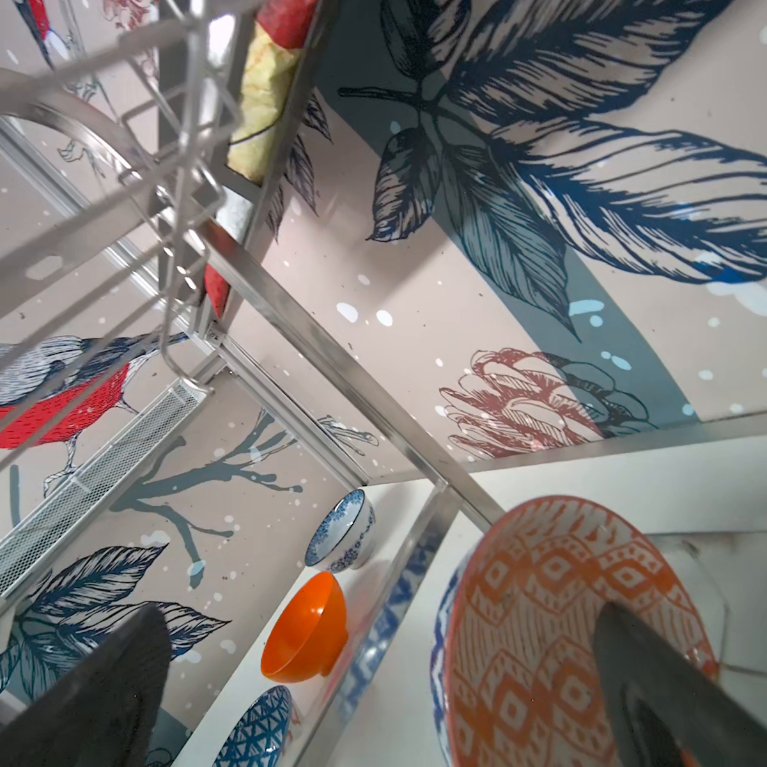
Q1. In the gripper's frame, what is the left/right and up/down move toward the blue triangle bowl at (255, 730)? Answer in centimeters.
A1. 11.8 centimeters to the left / 37.9 centimeters down

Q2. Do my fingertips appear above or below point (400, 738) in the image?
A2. Above

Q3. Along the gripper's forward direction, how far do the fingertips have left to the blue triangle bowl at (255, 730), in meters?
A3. Around 0.164 meters

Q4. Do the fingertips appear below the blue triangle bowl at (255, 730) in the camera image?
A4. No

